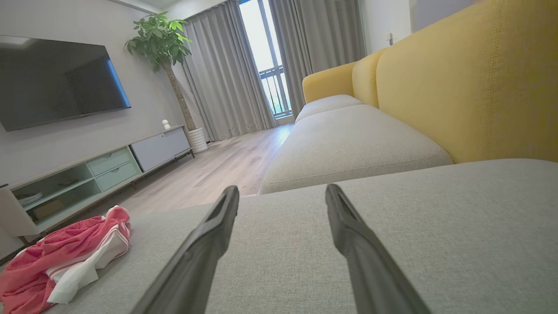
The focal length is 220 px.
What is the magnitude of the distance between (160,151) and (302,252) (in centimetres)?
273.2

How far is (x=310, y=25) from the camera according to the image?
319.8 centimetres

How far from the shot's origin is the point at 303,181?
646 mm

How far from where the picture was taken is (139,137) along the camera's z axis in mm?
2737

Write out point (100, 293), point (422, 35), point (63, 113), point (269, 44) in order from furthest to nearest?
point (269, 44) > point (63, 113) > point (422, 35) > point (100, 293)

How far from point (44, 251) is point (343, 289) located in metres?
0.466

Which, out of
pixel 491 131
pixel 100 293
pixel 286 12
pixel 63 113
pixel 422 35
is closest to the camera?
pixel 100 293

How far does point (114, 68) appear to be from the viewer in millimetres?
2520

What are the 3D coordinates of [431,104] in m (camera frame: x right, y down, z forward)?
(0.494, -0.226, 0.684)

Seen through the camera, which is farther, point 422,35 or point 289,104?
point 289,104

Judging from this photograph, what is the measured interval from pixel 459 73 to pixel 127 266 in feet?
2.722

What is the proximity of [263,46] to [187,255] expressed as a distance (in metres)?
4.126

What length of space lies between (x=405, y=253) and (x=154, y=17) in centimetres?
381.3

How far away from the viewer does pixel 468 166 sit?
15.58 inches

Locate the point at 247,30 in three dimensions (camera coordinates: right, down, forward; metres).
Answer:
(-0.521, -2.376, 3.513)

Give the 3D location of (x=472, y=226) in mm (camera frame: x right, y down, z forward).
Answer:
(233, 63, 250)

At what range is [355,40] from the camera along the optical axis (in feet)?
10.391

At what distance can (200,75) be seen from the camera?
378.2cm

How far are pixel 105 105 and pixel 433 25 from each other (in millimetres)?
2905

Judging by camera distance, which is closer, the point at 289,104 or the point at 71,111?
the point at 71,111

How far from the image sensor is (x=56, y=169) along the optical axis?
63.24 inches

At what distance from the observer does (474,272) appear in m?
0.200

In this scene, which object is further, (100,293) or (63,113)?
(63,113)
